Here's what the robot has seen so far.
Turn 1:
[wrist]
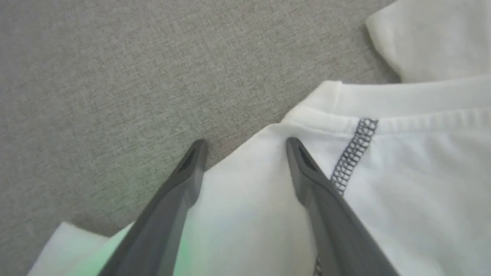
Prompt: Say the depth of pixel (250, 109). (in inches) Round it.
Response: 4 inches

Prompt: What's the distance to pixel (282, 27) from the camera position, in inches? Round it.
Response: 4 inches

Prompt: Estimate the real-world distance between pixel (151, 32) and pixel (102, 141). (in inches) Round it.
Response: 2 inches

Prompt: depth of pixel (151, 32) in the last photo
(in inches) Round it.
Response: 4 inches

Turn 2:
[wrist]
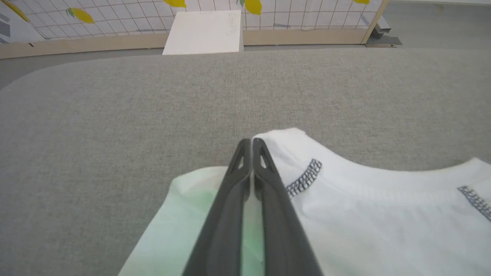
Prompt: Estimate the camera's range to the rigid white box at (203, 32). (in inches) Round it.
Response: 23 inches

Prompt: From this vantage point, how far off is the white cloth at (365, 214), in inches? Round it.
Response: 5 inches

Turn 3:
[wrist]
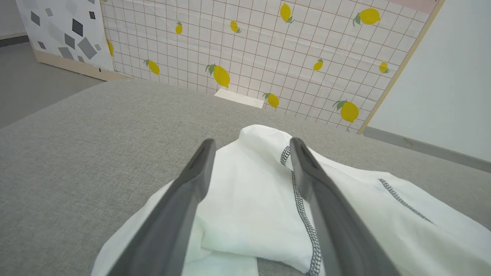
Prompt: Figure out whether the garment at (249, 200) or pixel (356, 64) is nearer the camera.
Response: the garment at (249, 200)

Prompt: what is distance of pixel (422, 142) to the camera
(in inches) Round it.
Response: 41 inches

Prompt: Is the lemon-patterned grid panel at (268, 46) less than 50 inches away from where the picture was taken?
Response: yes

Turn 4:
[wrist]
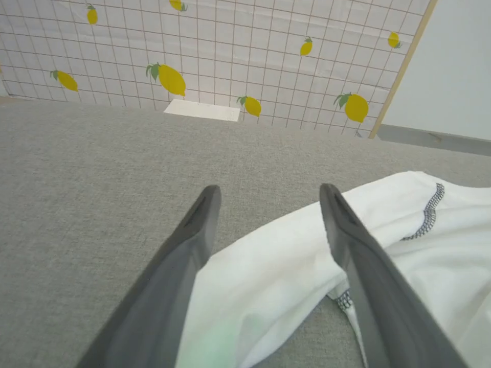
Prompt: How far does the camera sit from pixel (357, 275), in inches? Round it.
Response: 3 inches

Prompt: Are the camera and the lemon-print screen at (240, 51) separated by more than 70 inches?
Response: no

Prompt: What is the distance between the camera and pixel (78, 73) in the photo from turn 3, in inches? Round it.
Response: 41 inches

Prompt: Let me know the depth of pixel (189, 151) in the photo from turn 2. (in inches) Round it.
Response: 6 inches

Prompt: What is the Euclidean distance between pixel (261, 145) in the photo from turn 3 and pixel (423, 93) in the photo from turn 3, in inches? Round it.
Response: 44 inches

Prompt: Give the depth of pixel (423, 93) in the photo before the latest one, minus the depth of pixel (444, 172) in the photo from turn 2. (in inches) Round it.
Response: 30 inches

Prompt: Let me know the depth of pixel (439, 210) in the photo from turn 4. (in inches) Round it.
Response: 8 inches

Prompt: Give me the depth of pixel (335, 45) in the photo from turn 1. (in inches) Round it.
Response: 4 inches

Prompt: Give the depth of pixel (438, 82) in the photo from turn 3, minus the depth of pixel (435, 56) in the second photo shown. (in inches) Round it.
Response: 26 inches

